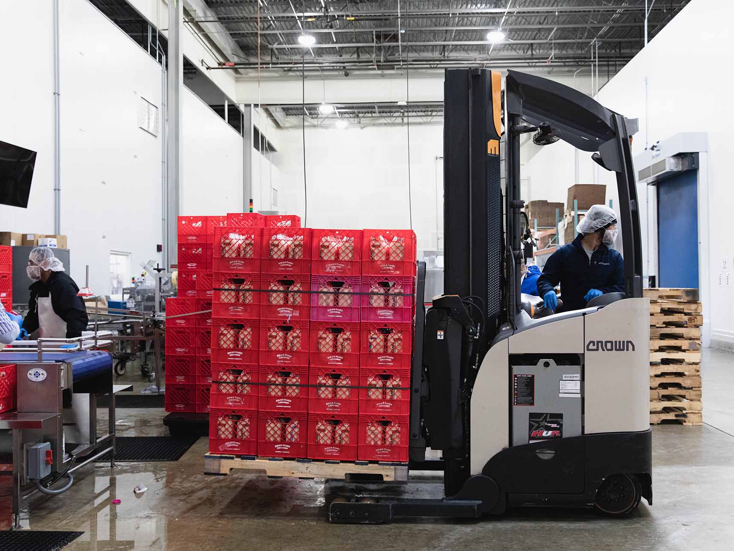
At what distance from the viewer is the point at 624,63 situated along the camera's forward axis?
2030cm

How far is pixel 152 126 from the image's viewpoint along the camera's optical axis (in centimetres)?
1517

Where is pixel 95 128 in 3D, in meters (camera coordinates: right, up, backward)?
(-6.06, 3.29, -12.33)

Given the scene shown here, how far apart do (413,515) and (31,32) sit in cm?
1077

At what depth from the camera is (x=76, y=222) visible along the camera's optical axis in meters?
11.6

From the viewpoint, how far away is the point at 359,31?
1704 cm

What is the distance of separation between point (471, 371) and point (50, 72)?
10.7 meters

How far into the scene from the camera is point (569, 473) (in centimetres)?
372

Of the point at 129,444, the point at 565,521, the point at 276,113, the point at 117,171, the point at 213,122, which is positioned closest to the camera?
the point at 565,521

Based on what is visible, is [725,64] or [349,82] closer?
[725,64]

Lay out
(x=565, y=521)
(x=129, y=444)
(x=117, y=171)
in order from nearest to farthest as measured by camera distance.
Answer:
(x=565, y=521)
(x=129, y=444)
(x=117, y=171)

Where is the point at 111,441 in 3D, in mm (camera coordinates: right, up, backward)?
(-2438, -1580, -5261)

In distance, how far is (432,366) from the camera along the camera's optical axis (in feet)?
12.6

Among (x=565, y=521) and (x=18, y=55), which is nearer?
(x=565, y=521)

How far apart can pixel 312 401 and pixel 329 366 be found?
0.29m

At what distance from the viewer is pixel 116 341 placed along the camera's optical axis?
38.2 ft

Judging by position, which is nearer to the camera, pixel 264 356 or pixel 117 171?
pixel 264 356

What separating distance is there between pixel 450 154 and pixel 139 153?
12606mm

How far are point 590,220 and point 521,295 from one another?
32.9 inches

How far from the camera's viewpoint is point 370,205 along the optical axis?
22.4 metres

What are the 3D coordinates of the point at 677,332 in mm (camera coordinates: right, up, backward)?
(3802, -693, -6567)

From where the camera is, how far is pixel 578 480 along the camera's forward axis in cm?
372

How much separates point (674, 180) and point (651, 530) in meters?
12.1
